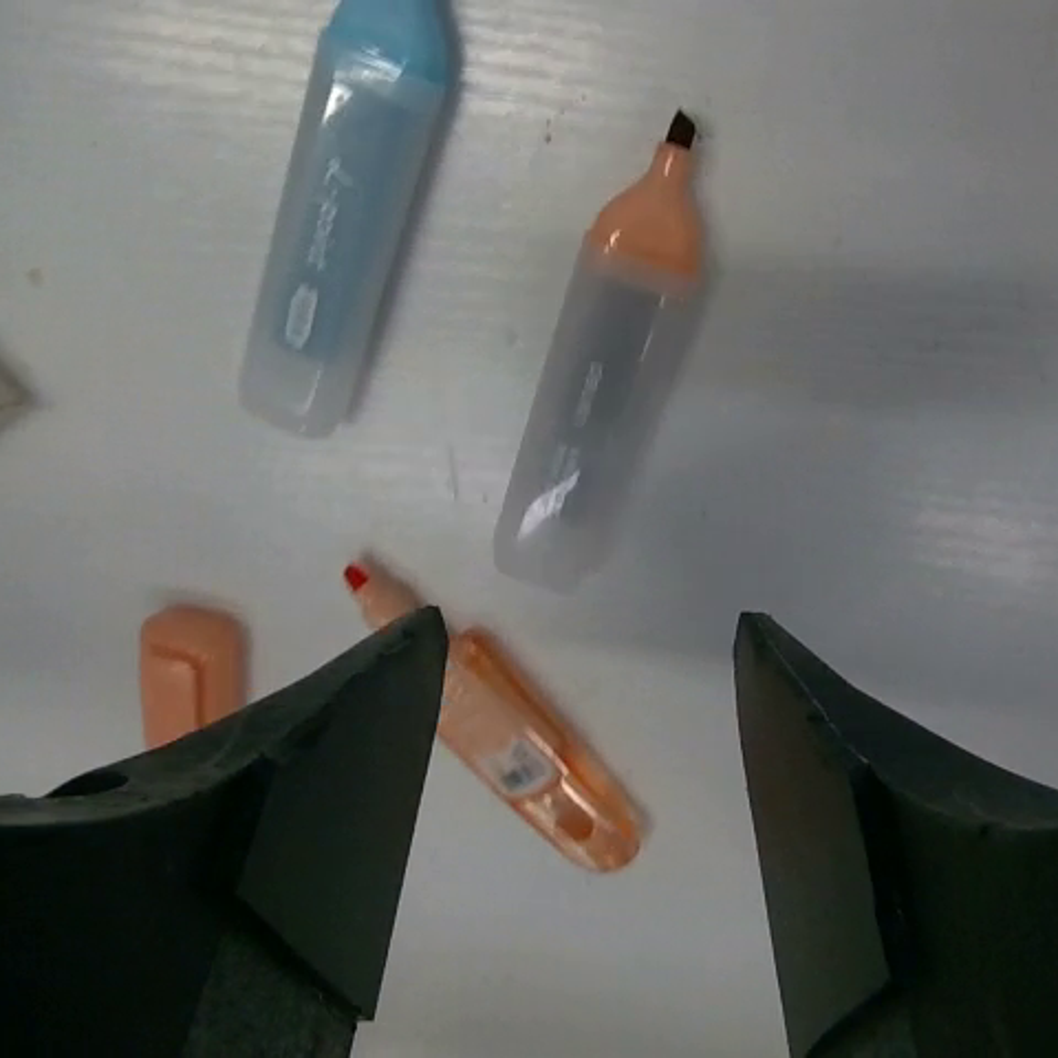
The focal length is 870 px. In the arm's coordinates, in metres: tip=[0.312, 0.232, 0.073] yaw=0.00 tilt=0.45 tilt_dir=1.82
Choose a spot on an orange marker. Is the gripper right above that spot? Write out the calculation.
Orange marker: at (499, 721)
Going straight down, the gripper lands at: (624, 500)
Gap right in the picture ≈ -0.031 m
Gap up in the picture ≈ -0.058 m
Picture right, in the arm's axes = (cos(yaw), sin(yaw)) = (cos(0.00), sin(0.00)) = (1.000, 0.000)
Picture up, in the arm's axes = (-sin(yaw), cos(yaw)) = (0.000, 1.000)
Move = gap right × picture right + gap up × picture up = -0.031 × (1.000, 0.000) + (-0.058) × (0.000, 1.000) = (-0.031, -0.058) m
Goal = tip + move = (0.312, 0.232) + (-0.031, -0.058) = (0.281, 0.174) m
Distance to move = √((-0.031)² + (-0.058)²) = 0.066 m
Lined up (within 0.02 m)? 0.066 ≥ 0.02, so no
